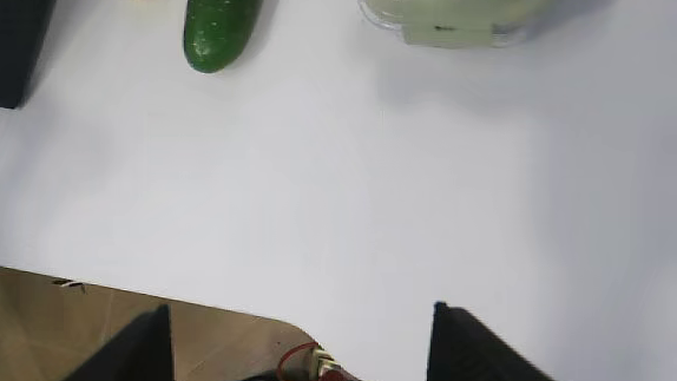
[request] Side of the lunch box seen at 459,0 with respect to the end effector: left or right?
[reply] Right, as far as I can tell.
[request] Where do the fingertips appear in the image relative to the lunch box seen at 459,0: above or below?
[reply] In the image, the fingertips are below the lunch box seen at 459,0.
